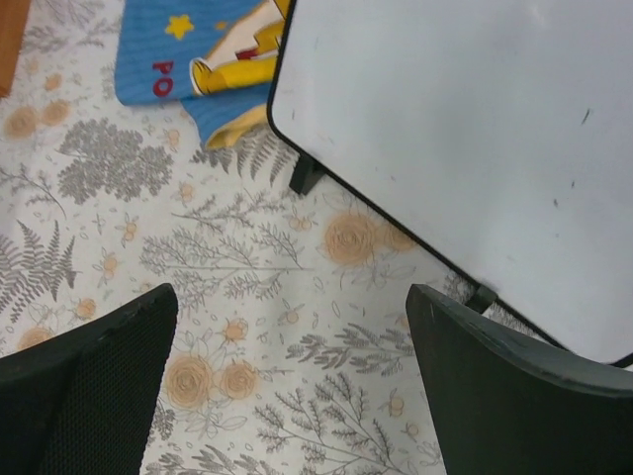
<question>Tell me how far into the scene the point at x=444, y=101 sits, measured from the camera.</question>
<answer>Around 251 millimetres</answer>
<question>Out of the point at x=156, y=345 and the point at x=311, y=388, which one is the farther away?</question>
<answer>The point at x=311, y=388</answer>
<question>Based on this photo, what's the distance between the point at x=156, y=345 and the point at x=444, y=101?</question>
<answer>Around 207 millimetres</answer>
